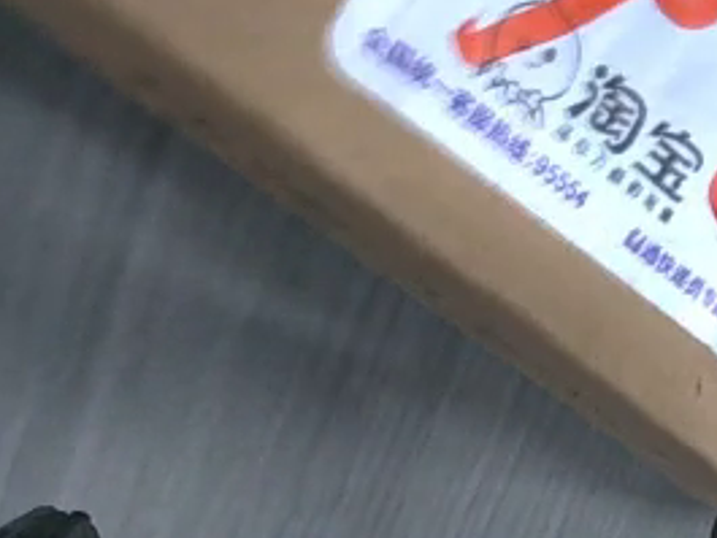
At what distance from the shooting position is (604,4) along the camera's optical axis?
0.101 m

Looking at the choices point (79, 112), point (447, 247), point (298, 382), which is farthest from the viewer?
point (298, 382)

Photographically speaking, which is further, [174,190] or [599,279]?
[174,190]

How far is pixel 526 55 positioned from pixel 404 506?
0.424 feet

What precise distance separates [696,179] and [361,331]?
100 mm

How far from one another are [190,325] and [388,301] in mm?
37

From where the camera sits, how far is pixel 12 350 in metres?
0.179

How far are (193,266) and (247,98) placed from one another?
9.8cm

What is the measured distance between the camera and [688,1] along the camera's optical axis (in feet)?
0.343

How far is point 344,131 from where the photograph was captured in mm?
94

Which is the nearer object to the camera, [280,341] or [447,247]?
[447,247]

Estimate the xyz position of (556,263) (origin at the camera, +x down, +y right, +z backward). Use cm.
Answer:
(0.0, 1.9, -10.3)

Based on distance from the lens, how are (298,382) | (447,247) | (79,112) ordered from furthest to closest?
(298,382) → (79,112) → (447,247)

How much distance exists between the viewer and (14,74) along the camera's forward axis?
171 millimetres

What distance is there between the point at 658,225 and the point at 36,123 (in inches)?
4.19

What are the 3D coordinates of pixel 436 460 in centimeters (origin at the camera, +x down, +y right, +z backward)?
(3.8, 1.6, -21.0)

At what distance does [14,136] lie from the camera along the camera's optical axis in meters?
0.173

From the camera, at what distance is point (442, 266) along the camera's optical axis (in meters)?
0.101

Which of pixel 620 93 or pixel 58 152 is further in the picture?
pixel 58 152

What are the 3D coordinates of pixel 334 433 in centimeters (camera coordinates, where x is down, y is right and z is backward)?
(3.1, -0.5, -20.1)

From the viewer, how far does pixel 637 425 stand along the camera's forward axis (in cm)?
11.6

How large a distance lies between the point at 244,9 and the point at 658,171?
4.3cm

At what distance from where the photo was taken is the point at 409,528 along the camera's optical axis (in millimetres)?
211
